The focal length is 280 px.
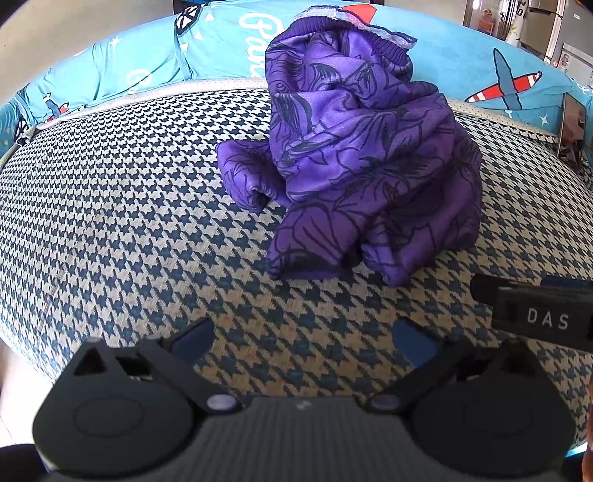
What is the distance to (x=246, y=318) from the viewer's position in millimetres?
211

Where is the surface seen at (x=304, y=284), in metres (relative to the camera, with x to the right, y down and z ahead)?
(0.001, 0.023, 0.227)

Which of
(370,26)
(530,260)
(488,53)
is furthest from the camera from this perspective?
(488,53)

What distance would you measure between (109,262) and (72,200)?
0.598ft

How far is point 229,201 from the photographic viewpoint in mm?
288

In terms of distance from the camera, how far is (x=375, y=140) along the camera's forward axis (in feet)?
0.588

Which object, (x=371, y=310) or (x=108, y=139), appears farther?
(x=108, y=139)

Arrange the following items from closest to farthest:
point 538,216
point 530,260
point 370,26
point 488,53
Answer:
point 370,26
point 530,260
point 538,216
point 488,53

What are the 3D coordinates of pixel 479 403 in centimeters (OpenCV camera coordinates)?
(4.4, 3.7, 5.1)

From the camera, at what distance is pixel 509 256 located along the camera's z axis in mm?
233

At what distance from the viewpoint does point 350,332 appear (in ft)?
0.667

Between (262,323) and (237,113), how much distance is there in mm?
331

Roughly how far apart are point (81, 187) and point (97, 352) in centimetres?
40.3

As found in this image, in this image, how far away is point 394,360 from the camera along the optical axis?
0.189 meters

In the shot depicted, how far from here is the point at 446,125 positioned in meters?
0.185

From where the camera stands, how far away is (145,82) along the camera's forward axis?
45.4 cm

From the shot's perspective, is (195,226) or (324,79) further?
(195,226)

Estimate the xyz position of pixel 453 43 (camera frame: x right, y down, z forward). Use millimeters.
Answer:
(274, -386, 332)

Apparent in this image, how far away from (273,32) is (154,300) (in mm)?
478

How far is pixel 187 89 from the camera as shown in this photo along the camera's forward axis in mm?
438

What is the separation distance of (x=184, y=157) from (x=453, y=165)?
0.325m

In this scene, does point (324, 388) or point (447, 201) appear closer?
point (324, 388)

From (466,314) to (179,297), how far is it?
0.247 meters
